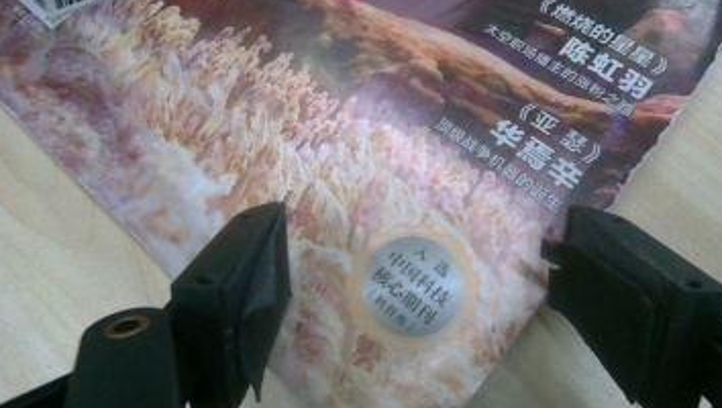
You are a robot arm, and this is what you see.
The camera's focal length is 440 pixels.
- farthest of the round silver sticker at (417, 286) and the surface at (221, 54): The surface at (221, 54)
